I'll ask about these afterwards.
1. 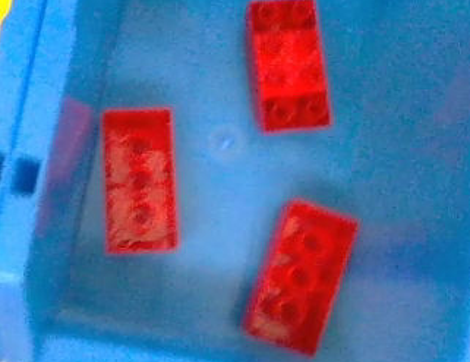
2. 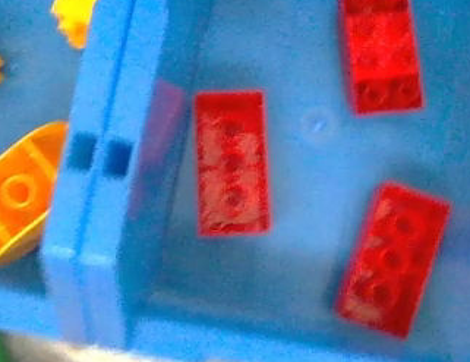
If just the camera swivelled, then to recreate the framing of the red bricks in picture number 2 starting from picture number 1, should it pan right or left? left
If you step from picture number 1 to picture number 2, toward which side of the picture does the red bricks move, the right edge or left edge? right edge
